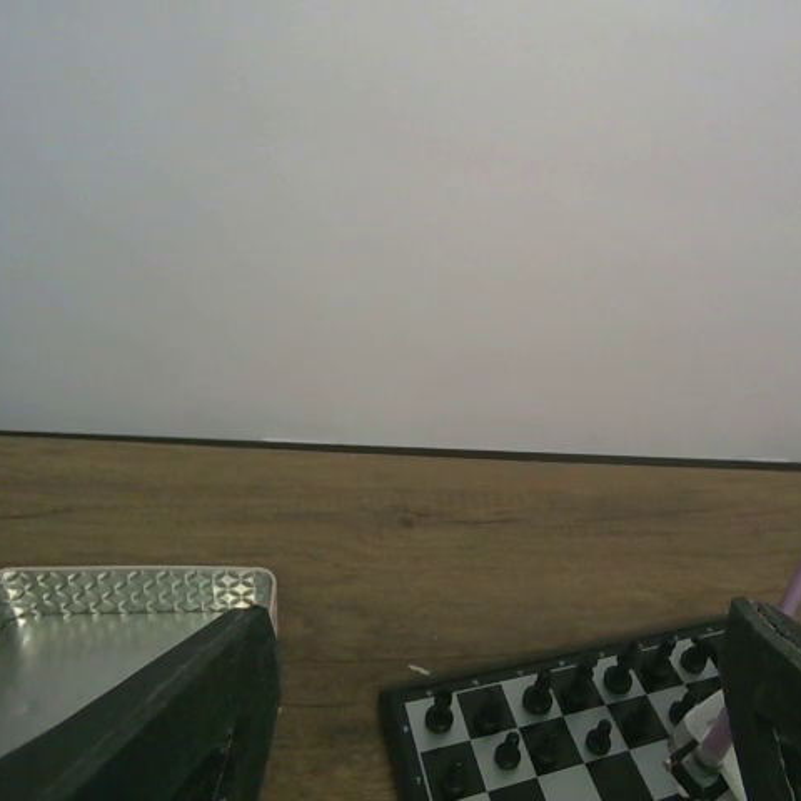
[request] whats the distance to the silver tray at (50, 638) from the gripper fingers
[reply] 45.0 centimetres.
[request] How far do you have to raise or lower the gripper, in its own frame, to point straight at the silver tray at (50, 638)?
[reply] 24.1 centimetres down.
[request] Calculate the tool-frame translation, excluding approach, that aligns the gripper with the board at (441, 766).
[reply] 3.3 centimetres left, 27.9 centimetres down.
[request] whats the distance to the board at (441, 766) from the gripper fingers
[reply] 33.5 centimetres.
